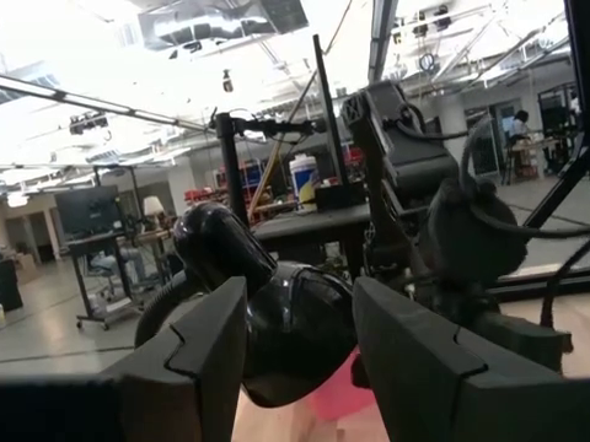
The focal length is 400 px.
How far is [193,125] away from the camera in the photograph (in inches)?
206.31

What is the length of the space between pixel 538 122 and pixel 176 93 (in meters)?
4.53

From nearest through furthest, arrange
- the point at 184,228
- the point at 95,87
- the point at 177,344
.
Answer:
the point at 177,344
the point at 184,228
the point at 95,87

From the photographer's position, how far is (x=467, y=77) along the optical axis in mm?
5107

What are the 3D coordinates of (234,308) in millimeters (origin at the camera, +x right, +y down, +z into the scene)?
(-13, 19, 83)

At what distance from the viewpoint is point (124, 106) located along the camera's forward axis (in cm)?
476.8

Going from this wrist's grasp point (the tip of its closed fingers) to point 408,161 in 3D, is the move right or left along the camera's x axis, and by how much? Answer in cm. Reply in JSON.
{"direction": "right", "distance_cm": 10.1}

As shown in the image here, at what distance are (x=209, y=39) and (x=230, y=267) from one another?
159.98 inches

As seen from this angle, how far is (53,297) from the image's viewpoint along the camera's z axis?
494.0 centimetres

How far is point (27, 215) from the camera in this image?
16.612 ft

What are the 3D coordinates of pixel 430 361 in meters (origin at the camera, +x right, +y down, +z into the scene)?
(0.022, 0.023, 0.068)

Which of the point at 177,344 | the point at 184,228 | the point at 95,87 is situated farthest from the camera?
the point at 95,87

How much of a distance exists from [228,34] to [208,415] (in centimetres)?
428.6

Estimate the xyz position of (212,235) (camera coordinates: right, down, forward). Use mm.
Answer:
(-64, 11, 301)

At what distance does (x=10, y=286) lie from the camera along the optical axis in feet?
15.19

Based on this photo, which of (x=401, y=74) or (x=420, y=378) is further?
(x=401, y=74)

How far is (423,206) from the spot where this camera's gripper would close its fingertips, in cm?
26.7

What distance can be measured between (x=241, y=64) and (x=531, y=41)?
352.4 centimetres

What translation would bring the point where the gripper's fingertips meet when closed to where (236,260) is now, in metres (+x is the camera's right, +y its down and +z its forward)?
(-0.047, 0.011, 0.196)

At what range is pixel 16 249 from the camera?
5012 millimetres

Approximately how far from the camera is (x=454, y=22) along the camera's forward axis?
16.032 feet

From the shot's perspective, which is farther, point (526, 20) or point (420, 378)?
point (526, 20)

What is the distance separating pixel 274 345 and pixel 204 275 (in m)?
0.08

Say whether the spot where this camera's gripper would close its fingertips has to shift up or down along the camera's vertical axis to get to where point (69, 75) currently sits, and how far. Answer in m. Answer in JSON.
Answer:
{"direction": "up", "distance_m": 1.557}

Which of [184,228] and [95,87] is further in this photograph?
[95,87]

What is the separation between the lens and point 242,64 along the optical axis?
193.47 inches

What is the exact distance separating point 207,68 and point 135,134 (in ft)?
4.30
